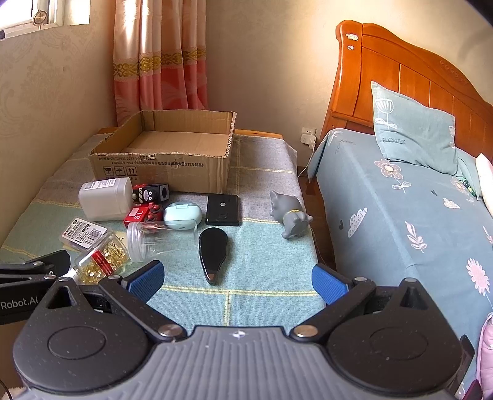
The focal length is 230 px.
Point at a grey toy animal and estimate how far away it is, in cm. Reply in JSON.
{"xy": [286, 209], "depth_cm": 33.6}
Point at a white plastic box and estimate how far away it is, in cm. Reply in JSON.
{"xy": [105, 200], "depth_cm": 30.1}
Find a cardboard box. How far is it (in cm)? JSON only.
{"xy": [189, 163], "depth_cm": 34.8}
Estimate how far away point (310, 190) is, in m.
1.28
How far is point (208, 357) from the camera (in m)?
0.05
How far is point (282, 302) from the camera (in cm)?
26.2
